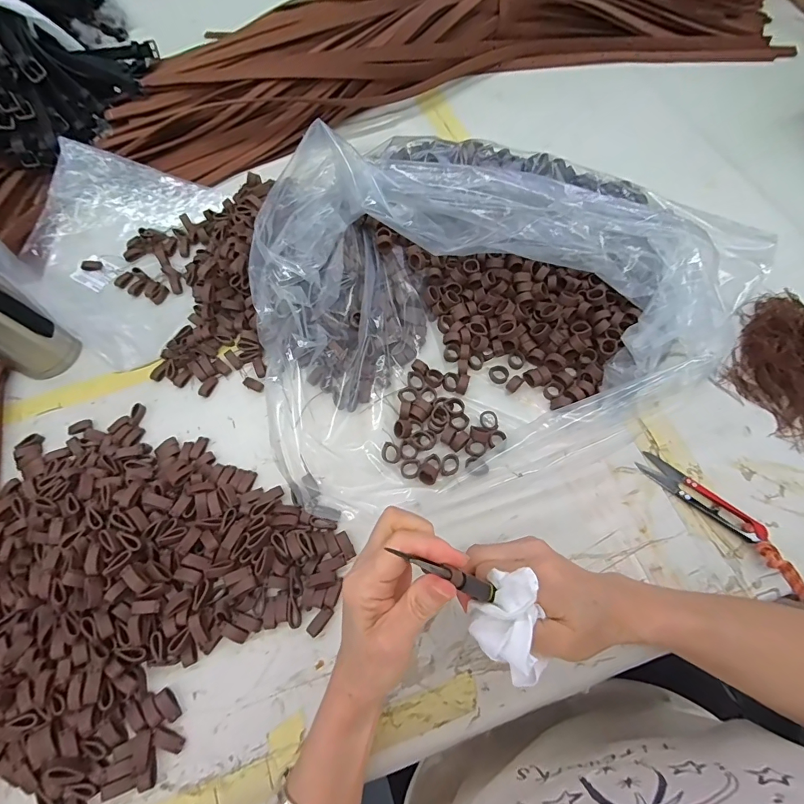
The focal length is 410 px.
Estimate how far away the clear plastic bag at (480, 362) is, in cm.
36.8
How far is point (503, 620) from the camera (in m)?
0.217
